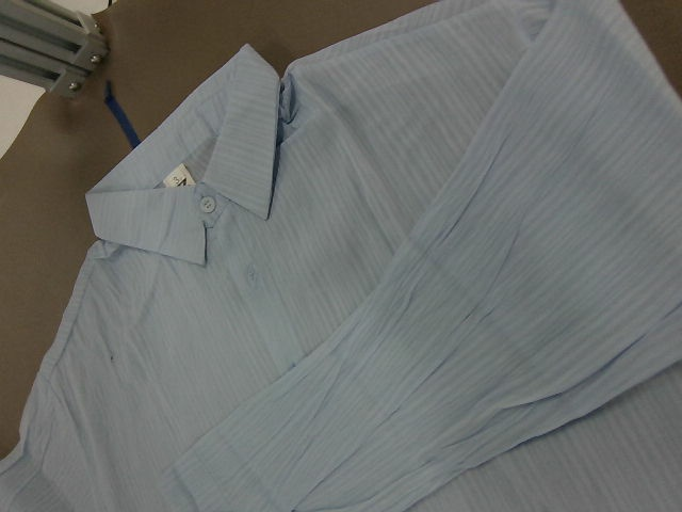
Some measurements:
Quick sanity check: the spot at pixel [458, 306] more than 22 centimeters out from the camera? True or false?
true
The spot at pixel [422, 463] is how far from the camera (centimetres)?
The depth is 31.3 centimeters.
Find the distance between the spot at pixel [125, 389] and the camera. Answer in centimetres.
About 42.6 centimeters from the camera.
